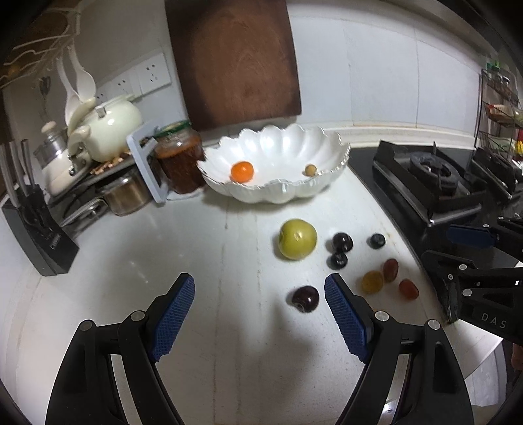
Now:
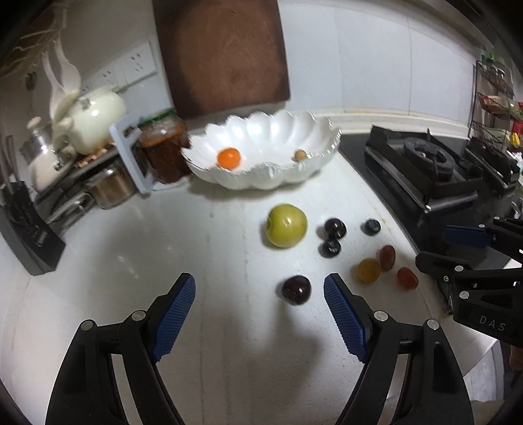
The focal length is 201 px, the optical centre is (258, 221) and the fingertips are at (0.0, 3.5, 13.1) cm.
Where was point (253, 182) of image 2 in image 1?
[266, 197]
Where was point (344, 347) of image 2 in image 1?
[346, 349]
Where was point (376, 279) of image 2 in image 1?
[379, 290]
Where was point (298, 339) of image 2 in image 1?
[304, 343]
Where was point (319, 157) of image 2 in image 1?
[329, 173]
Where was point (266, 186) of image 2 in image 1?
[279, 201]
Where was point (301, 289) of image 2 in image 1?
[310, 298]
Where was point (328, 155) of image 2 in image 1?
[338, 171]
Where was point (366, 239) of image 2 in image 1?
[372, 252]
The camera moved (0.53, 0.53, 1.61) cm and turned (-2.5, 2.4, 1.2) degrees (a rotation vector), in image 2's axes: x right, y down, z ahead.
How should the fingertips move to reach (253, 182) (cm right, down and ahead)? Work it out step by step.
Match in image 1: (266, 197)
Lens distortion: small
With the camera's turn undone = (266, 197) rotated by (2.5, -2.4, -1.2) degrees = (257, 188)
Disparity in y = 188 - 182 = 6 px, too small to triangulate
Depth ≈ 26.6 cm
Right of the camera = (x - centre x) × depth / focal length = (253 - 258) × 26.6 / 201 = -0.7 cm
Down from the camera = (y - centre y) × depth / focal length = (182 - 221) × 26.6 / 201 = -5.2 cm
Offset = (right, down, depth) - fingertips = (-0.7, -5.2, 26.6) - (0.0, 3.5, 13.1) = (-0.7, -8.7, 13.5) cm
Between the fingers? no
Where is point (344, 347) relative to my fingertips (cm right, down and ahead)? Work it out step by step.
Match in image 1: (346, 349)
Lens distortion: too large to triangulate
Depth ≈ 14.1 cm
Right of the camera ≈ 7.6 cm
Down from the camera ≈ 11.2 cm
Offset = (right, down, depth) - fingertips = (7.6, 11.2, 14.1) - (0.0, 3.5, 13.1) = (7.6, 7.7, 1.0) cm
Between the fingers? no
